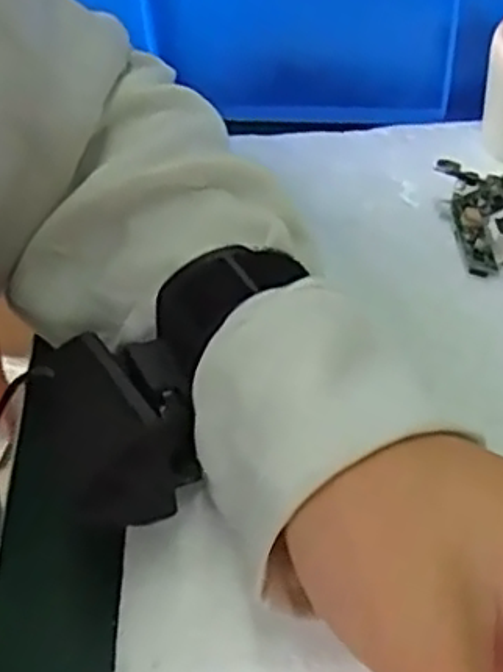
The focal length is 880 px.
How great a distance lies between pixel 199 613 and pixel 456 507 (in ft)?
0.31

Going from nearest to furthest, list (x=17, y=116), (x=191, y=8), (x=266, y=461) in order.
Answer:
(x=266, y=461)
(x=17, y=116)
(x=191, y=8)

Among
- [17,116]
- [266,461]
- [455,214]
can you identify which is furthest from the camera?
[455,214]

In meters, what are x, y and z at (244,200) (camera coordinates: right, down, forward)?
(-0.002, -0.045, 0.292)

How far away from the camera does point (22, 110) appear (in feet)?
0.91

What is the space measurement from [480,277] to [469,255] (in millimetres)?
12

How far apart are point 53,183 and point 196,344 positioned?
0.286 feet

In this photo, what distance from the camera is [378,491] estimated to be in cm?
20.3

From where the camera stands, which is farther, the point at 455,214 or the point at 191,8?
the point at 191,8

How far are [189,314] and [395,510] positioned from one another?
91mm

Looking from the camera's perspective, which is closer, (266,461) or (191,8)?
(266,461)

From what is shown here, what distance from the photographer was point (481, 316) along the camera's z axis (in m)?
0.33

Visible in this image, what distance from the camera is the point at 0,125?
27.4 centimetres

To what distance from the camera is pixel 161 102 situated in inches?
12.93

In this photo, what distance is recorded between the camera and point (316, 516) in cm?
20.8

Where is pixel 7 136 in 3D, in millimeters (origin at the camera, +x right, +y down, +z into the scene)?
(-76, -62, 278)

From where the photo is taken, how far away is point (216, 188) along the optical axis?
0.30 m

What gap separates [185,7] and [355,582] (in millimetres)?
309

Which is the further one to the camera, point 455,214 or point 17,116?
point 455,214

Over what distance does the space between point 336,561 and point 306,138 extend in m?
0.27

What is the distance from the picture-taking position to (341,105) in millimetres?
450

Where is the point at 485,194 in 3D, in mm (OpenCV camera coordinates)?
(101, -61, 369)

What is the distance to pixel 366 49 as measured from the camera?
0.43 metres
